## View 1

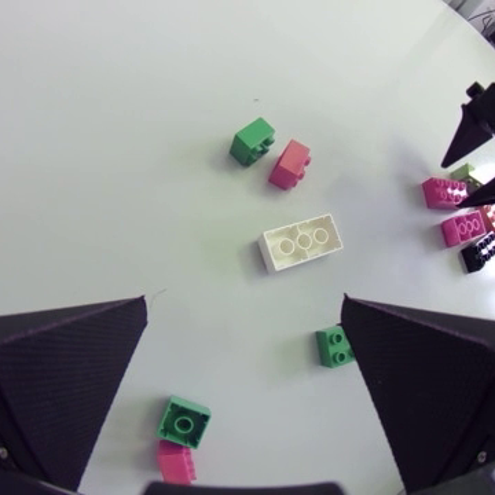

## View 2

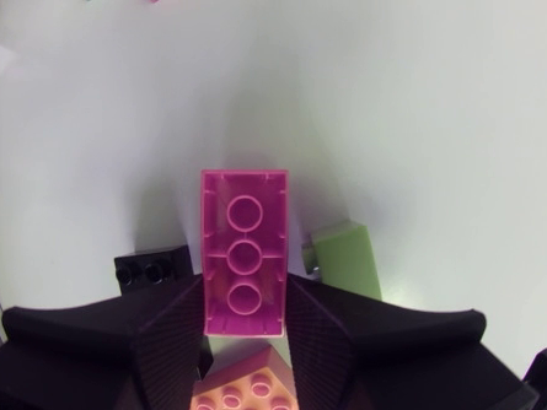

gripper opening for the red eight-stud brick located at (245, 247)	3.2 cm
